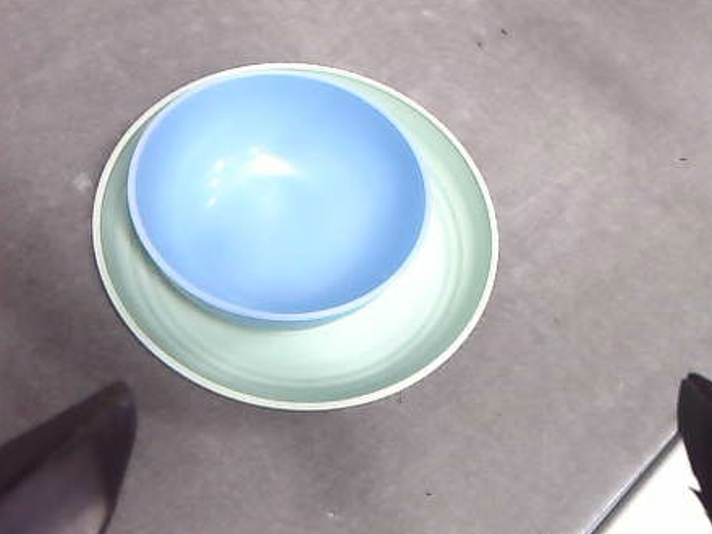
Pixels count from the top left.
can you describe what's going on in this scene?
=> a shiny blue bowl is sitting on a pale green plate, a bit off to one side of it. they're on a mottled grey surface, and dark gripper tips poke in at the lower left and right edges.
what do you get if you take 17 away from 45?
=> 45 minus 17 is 28.
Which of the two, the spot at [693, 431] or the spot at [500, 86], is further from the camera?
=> the spot at [500, 86]
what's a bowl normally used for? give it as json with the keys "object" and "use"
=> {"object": "bowl", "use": "holding food such as soup, cereal or salad"}
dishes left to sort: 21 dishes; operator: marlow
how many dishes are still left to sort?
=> 21 dishes
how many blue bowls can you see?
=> just one
